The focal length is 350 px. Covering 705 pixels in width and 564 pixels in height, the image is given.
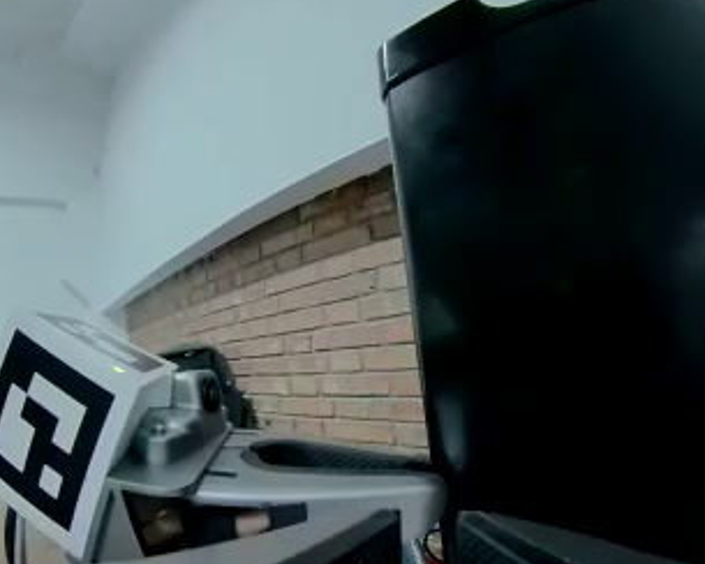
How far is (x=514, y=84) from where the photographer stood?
0.441 ft

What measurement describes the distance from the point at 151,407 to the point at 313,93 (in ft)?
2.668

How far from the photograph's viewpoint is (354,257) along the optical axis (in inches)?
33.90

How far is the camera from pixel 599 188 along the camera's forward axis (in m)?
0.106

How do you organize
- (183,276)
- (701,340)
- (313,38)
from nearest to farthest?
(701,340) → (313,38) → (183,276)

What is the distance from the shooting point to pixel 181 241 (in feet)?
3.969

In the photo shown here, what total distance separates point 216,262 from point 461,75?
4.232 feet

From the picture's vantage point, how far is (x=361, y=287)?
2.761 feet

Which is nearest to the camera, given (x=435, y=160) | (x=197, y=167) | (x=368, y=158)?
(x=435, y=160)

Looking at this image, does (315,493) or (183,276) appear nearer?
(315,493)

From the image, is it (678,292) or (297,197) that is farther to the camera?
(297,197)

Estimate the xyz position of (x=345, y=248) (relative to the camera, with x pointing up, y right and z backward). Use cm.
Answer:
(8.3, -1.8, -88.4)

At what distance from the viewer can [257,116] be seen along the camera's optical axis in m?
0.936

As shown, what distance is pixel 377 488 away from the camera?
0.123 m

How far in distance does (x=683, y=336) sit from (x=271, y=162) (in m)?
0.904

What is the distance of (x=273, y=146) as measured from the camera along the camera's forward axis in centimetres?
87.5

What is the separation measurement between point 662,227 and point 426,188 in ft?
0.316

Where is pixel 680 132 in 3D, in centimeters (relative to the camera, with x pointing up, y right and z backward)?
(5.8, 10.9, -8.7)

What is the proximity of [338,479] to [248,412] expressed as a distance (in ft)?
3.644

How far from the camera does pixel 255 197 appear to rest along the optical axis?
3.002ft

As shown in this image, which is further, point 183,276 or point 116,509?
point 183,276

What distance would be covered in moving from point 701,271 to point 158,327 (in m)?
1.991

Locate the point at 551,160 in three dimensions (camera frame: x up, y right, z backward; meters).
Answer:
(0.049, 0.072, -0.118)
